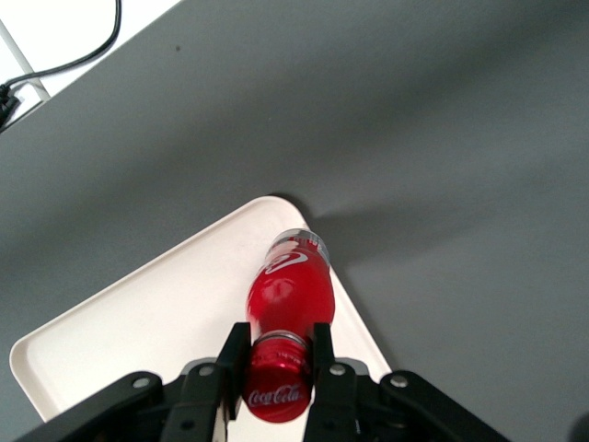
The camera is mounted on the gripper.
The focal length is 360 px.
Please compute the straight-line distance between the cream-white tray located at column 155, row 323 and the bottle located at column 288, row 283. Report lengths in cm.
About 24.9 cm.
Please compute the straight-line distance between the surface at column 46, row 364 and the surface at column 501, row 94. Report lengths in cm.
About 54.1 cm.
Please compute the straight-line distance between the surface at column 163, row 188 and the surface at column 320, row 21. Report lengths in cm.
About 21.4 cm.
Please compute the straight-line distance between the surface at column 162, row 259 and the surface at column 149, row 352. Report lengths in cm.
About 10.6 cm.
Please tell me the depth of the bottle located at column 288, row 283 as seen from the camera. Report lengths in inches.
About 7.3 in.
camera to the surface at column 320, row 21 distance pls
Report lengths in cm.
About 31.2 cm.
